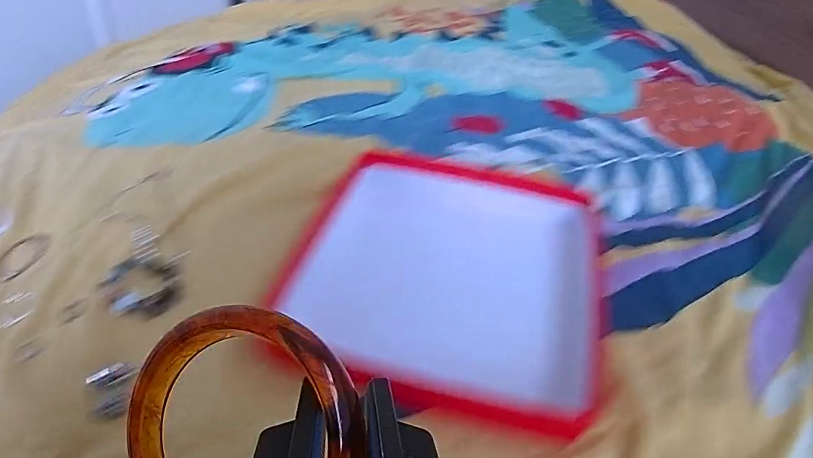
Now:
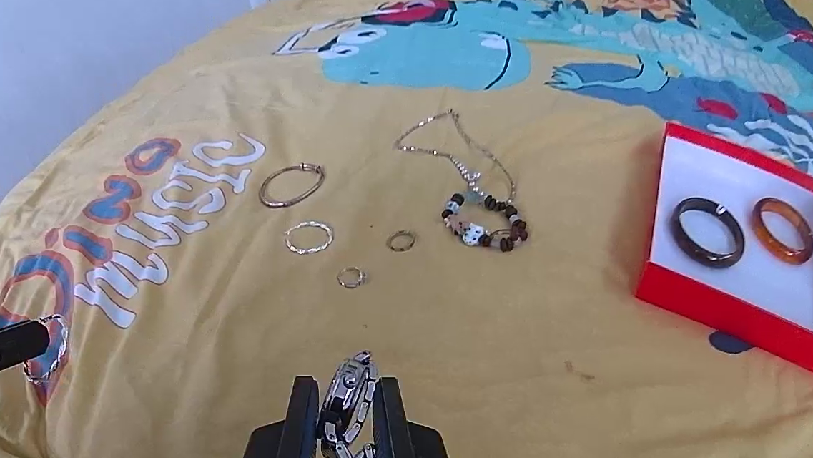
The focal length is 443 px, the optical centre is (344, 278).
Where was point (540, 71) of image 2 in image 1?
[275, 111]
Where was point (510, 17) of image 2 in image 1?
[281, 55]
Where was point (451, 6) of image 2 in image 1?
[229, 50]
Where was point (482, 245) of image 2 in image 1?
[128, 313]
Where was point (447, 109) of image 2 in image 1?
[162, 167]
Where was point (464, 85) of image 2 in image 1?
[188, 138]
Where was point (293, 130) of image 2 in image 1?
[37, 200]
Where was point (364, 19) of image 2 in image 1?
[149, 70]
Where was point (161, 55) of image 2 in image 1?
[6, 104]
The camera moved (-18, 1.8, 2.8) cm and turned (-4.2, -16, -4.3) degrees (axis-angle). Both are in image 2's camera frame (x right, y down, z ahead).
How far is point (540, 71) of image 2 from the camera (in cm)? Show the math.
Match in image 1: (275, 111)
Lens distortion: too large to triangulate
Depth by eye ≈ 49.9 cm
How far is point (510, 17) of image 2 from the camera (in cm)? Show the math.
Match in image 1: (281, 55)
Lens distortion: too large to triangulate
Depth by eye ≈ 65.5 cm
